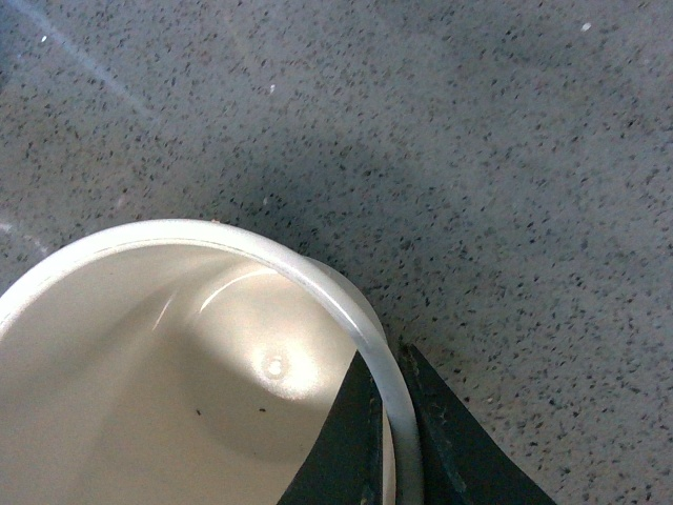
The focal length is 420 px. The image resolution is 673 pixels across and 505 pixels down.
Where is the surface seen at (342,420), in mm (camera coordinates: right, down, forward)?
(1, 28, 71)

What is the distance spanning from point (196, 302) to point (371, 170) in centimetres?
9.0

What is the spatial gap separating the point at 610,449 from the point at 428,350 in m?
0.076

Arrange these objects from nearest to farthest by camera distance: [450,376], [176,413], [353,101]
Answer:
[176,413]
[450,376]
[353,101]

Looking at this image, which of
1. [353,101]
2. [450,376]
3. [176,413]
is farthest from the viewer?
[353,101]

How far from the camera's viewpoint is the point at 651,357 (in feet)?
0.523

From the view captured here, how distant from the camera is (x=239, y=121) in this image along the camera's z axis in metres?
0.191

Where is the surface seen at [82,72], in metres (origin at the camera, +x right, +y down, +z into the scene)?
(-0.126, -0.092, 0.205)

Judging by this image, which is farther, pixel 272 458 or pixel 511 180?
pixel 511 180

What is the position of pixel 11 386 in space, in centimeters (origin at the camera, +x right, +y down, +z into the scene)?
(-7.3, 2.9, 9.3)

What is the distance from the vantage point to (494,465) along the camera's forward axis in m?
0.063

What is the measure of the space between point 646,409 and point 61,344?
19.6cm

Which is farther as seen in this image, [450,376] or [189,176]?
[189,176]

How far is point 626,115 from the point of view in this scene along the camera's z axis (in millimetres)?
173

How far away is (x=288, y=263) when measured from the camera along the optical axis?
0.079 meters

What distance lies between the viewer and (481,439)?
0.068 metres

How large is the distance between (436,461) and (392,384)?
16 mm

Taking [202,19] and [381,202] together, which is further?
[202,19]

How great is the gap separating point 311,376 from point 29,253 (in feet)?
0.484

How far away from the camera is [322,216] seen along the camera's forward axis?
0.181m

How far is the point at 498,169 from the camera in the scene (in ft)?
0.575

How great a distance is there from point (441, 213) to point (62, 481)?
15.3 centimetres

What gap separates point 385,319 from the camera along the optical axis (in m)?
0.171
